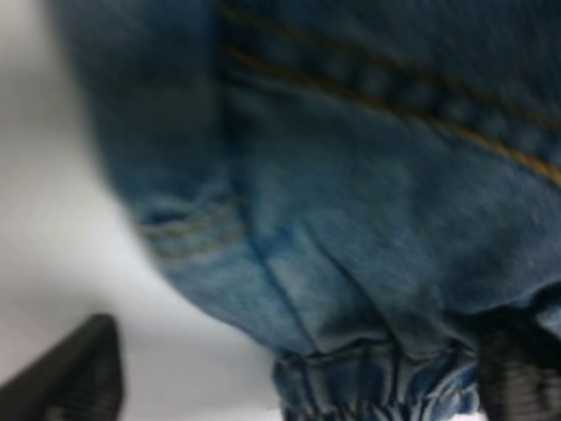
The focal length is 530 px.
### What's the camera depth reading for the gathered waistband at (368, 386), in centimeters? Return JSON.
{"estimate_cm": 13.1}

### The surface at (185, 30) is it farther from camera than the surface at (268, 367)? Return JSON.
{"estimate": false}

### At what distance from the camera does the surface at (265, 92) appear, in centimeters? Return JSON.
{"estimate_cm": 7.7}

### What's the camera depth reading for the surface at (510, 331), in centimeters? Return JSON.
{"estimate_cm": 10.4}

